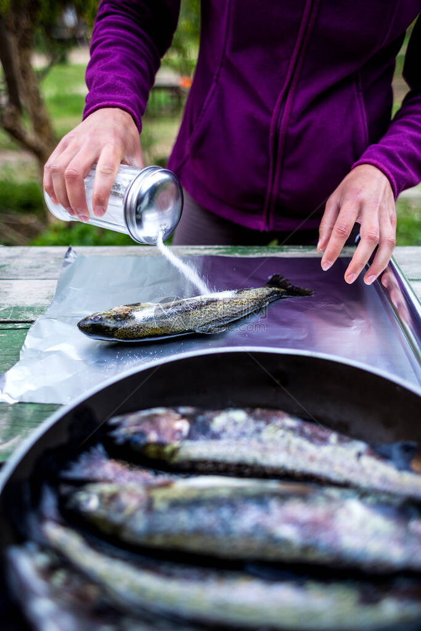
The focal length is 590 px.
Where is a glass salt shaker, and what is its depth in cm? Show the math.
Position in the image: (135, 204)
Endpoints: (48, 206), (182, 203)
Size in the image = sqrt((182 - 48)**2 + (206 - 203)**2) = 134 px
True size ~ 15.0 cm
Distance = focal length * true size / size in the image = 590 * 15.0 / 134 = 66.0 cm
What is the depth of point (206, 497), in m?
0.39
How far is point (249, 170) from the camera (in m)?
0.81
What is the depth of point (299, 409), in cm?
48.0
